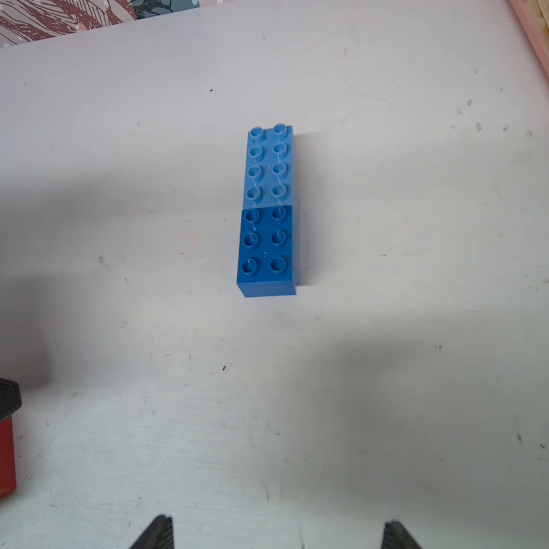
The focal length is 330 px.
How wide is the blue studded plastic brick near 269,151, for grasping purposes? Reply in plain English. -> 2.9 centimetres
